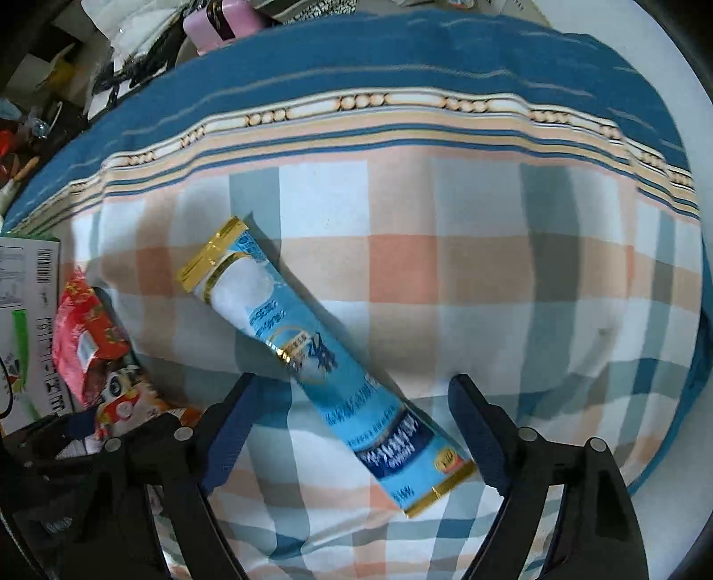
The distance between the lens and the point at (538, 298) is 11.1 cm.
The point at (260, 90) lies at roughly 11.3 cm from the camera.
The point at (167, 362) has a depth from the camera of 14.7 cm.
